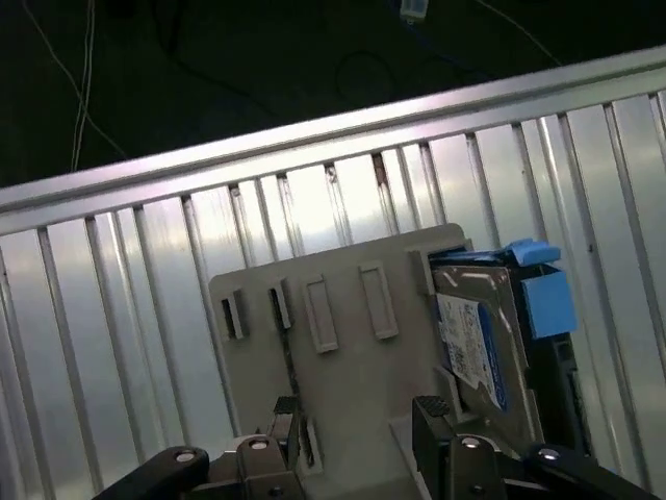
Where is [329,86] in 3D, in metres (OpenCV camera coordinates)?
(-0.004, -0.479, 1.178)

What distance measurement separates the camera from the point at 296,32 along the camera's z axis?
3.857ft

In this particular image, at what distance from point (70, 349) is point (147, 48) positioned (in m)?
1.121

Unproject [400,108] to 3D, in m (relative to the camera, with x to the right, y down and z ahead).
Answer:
(0.057, -0.120, 0.339)

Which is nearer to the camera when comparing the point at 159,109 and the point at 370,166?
the point at 370,166

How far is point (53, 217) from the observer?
0.333 metres

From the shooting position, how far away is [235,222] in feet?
1.107

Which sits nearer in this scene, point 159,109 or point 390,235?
point 390,235

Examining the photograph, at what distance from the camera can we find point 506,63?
1.184 metres

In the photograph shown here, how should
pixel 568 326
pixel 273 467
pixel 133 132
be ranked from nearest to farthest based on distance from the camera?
pixel 273 467 < pixel 568 326 < pixel 133 132

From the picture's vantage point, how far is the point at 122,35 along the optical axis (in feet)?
3.858

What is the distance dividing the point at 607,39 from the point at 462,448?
1500 millimetres

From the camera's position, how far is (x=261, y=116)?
1.178 metres

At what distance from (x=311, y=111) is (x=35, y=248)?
956 millimetres

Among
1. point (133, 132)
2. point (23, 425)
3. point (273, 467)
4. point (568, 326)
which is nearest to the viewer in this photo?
point (273, 467)

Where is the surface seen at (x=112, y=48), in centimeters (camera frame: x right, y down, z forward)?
(-62.7, -59.3, 117.6)

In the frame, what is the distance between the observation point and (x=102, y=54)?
1.176m

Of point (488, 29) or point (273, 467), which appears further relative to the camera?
point (488, 29)

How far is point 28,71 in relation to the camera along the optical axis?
117.4 centimetres

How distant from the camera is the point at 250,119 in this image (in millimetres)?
1178

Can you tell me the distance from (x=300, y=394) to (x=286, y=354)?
35 millimetres

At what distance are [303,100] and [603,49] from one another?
0.889 m

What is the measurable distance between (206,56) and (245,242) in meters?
1.044
